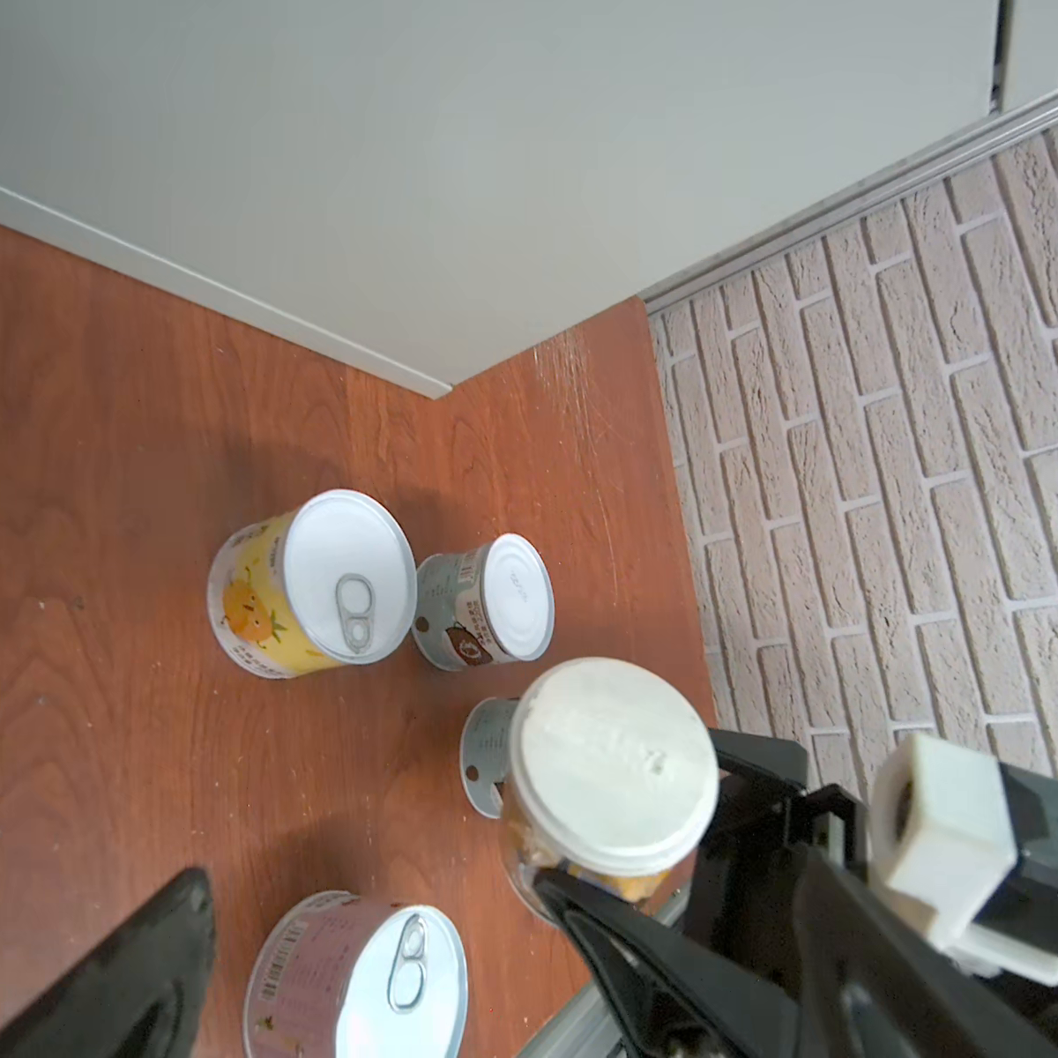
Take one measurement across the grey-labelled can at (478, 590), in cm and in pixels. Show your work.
Real span ≈ 6.5 cm
Edge pixels: (473, 549), (489, 663)
Apparent span = √((489 - 473)² + (663 - 549)²) = 115 px
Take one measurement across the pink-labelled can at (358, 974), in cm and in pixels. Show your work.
Real span ≈ 9.4 cm
Edge pixels: (251, 974), (466, 974)
Apparent span = 466 - 251 = 215 px
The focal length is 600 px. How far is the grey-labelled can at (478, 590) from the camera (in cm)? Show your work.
Depth = focal length × real span / apparent span = 600 × 6.5 / 115 = 33.9 cm
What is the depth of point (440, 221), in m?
0.270
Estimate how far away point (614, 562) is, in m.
0.638
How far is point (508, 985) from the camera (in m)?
0.387
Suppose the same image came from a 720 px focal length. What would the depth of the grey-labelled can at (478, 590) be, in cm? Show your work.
Depth = focal length × real span / apparent span = 720 × 6.5 / 115 = 40.7 cm
